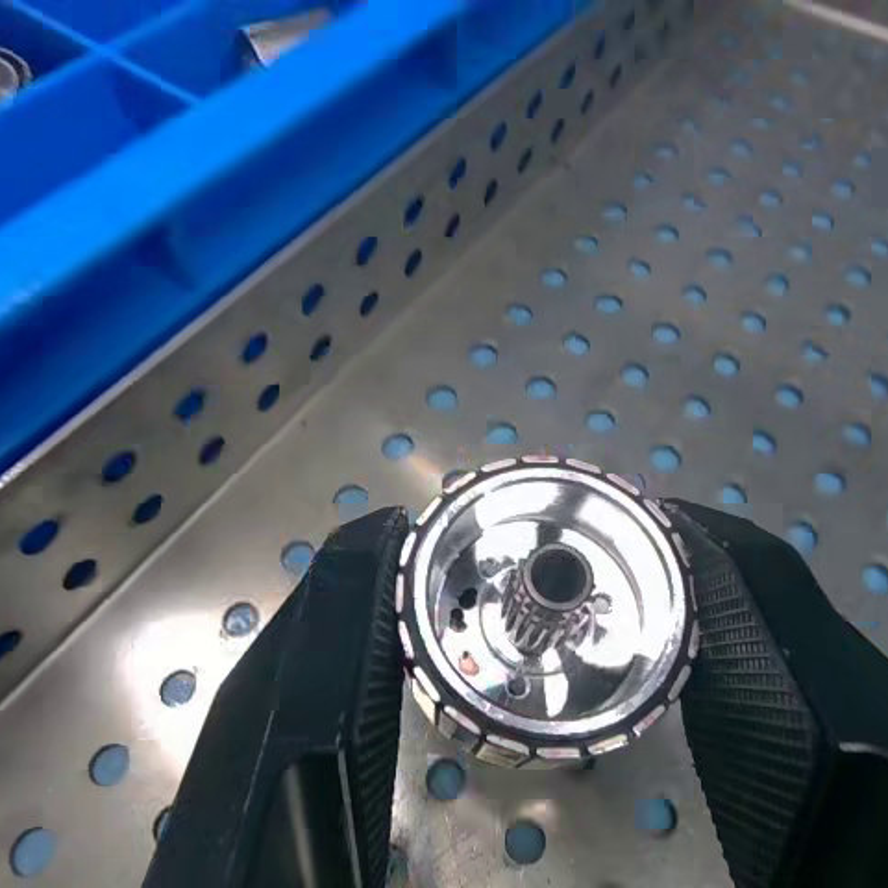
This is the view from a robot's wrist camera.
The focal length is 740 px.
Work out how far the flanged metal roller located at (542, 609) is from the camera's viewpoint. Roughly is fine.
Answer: That's 8 cm.
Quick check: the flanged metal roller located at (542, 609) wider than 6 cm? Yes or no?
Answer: no
